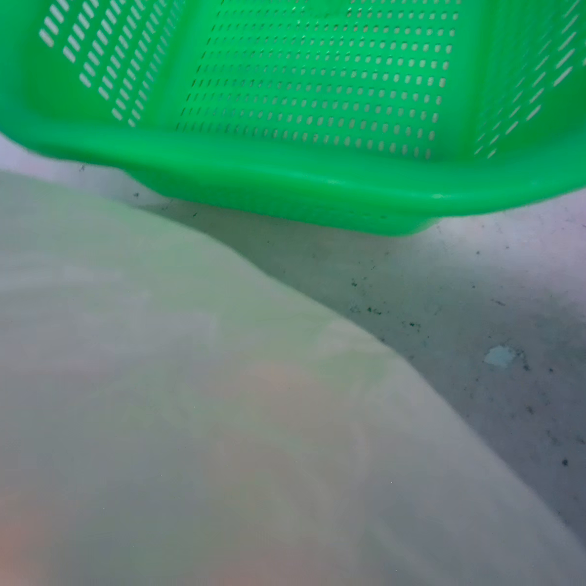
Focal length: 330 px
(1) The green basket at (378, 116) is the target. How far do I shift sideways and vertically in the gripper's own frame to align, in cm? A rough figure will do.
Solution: right 8 centimeters, then up 9 centimeters
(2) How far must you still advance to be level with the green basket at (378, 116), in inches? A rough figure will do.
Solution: 7 inches
